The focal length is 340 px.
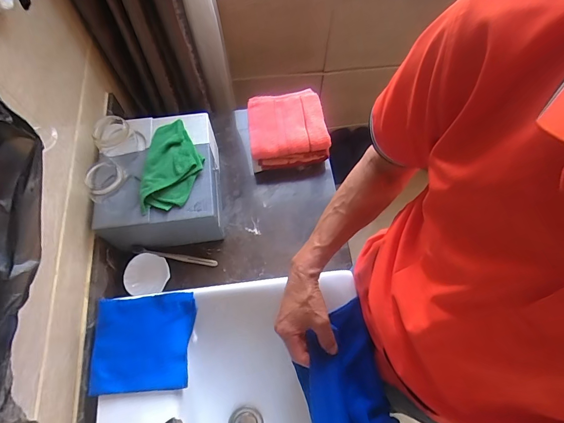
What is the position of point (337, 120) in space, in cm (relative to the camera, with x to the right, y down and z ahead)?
(21.4, -35.1, 130.6)

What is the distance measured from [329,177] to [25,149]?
1.999 ft

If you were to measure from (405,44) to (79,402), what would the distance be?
1.24 m

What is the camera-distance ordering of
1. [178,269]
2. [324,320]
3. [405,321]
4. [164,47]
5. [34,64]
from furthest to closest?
[164,47] > [178,269] > [34,64] > [324,320] > [405,321]

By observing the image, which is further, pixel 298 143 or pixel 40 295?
pixel 298 143

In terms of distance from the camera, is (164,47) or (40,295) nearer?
(40,295)

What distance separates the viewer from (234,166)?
84.4 centimetres

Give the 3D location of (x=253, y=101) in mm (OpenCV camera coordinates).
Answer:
(-68, -262, 811)

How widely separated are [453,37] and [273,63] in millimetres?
930

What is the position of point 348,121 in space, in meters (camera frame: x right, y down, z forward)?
(0.260, -0.352, 1.330)

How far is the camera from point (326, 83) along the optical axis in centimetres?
112.9

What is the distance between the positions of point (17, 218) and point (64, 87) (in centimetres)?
36.6

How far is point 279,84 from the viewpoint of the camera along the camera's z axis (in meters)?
1.11

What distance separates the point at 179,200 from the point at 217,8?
0.52 m

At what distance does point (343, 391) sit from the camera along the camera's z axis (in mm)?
506

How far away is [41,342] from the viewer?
483 mm

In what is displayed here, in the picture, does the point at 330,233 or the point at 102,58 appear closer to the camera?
the point at 330,233

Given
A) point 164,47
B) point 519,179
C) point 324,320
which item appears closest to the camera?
point 519,179

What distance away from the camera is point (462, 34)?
0.24 m

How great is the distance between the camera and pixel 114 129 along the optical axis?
2.206 ft

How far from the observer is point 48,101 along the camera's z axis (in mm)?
571

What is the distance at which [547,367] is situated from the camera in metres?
0.25

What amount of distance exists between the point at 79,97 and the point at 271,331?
0.62 meters
